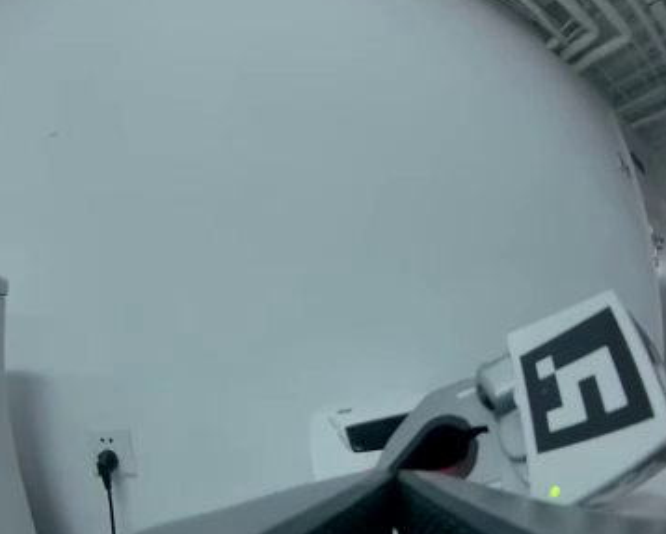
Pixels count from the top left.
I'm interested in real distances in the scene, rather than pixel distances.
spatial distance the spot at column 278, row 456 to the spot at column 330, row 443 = 243 millimeters.
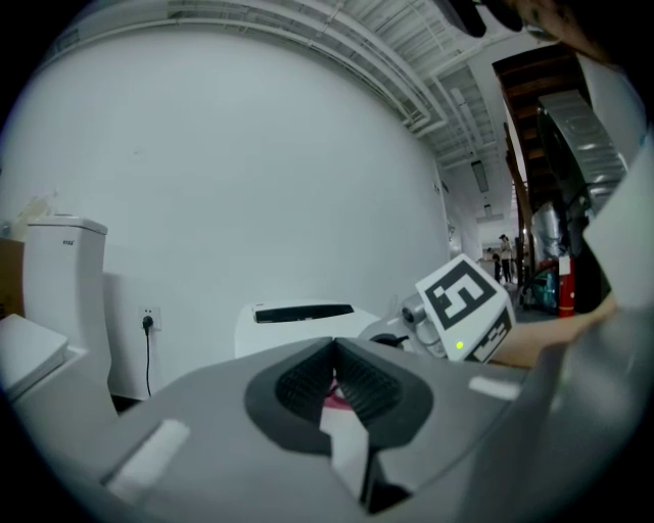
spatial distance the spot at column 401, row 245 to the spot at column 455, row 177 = 3183 millimeters.
